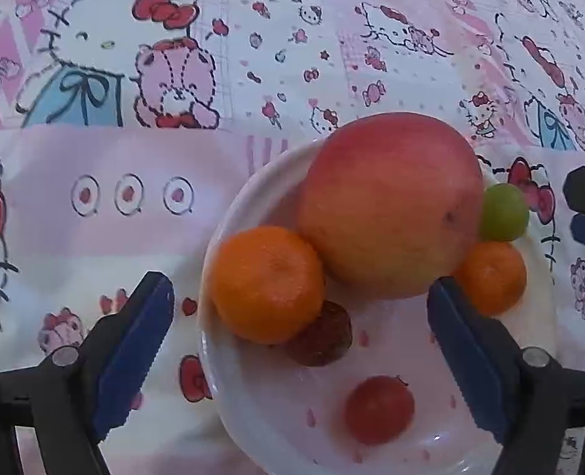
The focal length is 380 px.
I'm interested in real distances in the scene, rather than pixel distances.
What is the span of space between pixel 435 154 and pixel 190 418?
14.6 centimetres

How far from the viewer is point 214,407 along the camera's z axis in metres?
0.151

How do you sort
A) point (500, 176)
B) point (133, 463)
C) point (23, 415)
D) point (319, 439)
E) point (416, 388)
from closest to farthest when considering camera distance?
1. point (23, 415)
2. point (133, 463)
3. point (319, 439)
4. point (416, 388)
5. point (500, 176)

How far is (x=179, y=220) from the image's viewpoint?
16.3 centimetres

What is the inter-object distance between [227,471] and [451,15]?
34.6 centimetres

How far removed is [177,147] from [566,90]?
327mm

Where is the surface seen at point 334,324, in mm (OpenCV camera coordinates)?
(17, 37, 155)

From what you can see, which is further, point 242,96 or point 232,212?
point 242,96

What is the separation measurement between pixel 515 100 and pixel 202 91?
21.7 centimetres

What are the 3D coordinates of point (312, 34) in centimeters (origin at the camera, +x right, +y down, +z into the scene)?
(1.2, -12.7, 21.3)

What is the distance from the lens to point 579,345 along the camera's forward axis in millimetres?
202

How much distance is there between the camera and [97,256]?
15.5 cm

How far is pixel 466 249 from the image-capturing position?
0.137 m

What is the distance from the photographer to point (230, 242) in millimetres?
136

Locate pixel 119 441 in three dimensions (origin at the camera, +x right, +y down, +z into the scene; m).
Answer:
(-0.074, 0.092, 0.136)

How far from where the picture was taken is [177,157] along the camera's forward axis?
16.6 cm

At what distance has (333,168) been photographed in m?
0.138

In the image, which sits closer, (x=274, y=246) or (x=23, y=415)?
(x=23, y=415)

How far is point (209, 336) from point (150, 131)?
9.6cm

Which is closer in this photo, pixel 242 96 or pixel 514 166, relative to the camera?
pixel 242 96

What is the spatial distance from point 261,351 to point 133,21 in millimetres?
196

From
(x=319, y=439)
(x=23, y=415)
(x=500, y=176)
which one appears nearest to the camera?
(x=23, y=415)

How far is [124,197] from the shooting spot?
159 mm
